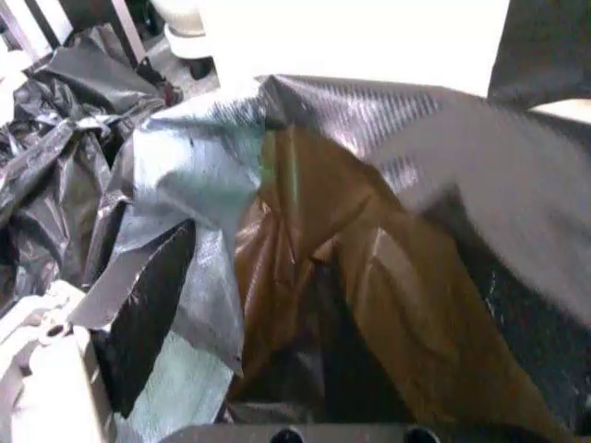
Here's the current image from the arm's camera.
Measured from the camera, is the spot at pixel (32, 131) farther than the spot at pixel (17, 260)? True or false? true
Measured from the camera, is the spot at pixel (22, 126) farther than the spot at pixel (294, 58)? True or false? true
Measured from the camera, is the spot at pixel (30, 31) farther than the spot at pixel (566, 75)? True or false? true
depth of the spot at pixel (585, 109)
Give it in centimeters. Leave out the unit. 28.0
